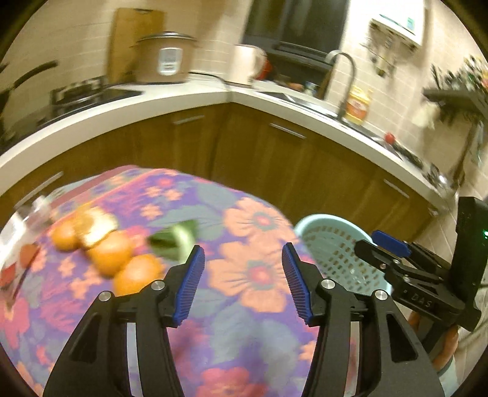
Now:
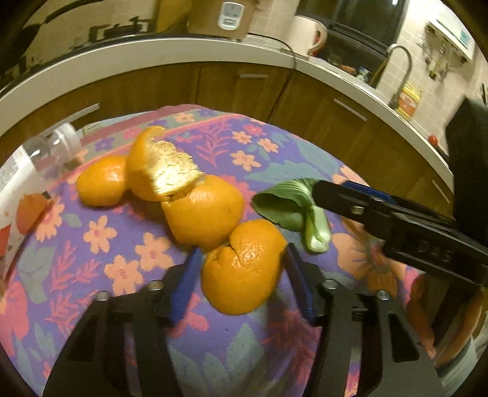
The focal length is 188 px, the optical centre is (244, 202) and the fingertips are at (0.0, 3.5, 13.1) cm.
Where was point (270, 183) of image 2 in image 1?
[163, 227]
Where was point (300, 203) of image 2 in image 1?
[173, 242]
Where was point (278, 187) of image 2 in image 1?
[162, 231]
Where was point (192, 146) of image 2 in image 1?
[117, 205]
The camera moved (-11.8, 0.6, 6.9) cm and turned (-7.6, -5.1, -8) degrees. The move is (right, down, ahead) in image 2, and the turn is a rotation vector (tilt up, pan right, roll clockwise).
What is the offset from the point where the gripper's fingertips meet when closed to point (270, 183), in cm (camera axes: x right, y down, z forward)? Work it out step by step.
Same point in image 1: (163, 227)
Lens distortion: too large to triangulate
Estimated depth ≈ 18.7 cm
Right of the camera = (x - centre x) × depth / focal length = (270 - 244) × 18.7 / 188 = 2.6 cm
Down from the camera = (y - centre y) × depth / focal length = (183 - 202) × 18.7 / 188 = -1.9 cm
Offset = (right, down, depth) - fingertips = (2.6, -1.9, 18.7) - (0.0, 3.5, 13.1) = (2.6, -5.4, 5.6) cm
Between the fingers? no
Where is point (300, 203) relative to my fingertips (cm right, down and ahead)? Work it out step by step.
Same point in image 1: (173, 242)
Lens distortion: too large to triangulate
Estimated depth ≈ 15.2 cm
Right of the camera ≈ 4.7 cm
Down from the camera ≈ 0.1 cm
Offset = (right, down, depth) - fingertips = (4.7, 0.1, 15.2) - (0.0, 3.5, 13.1) = (4.7, -3.4, 2.1) cm
Between the fingers? no
